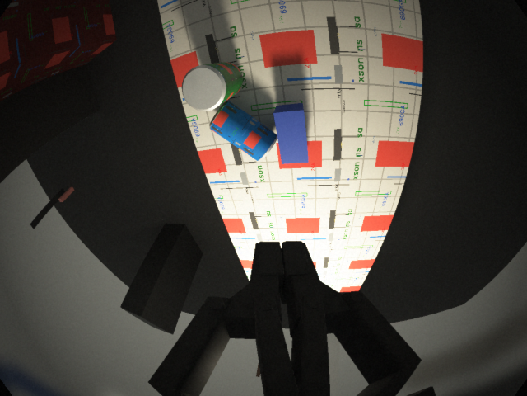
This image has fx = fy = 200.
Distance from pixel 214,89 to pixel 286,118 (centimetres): 13.1
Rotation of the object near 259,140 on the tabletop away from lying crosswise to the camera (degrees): 36
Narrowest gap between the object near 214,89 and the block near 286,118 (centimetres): 7.8
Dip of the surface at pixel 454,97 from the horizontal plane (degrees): 0
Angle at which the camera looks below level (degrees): 49
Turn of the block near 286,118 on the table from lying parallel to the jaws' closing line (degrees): 78
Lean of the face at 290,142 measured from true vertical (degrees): 90
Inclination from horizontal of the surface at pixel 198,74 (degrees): 0
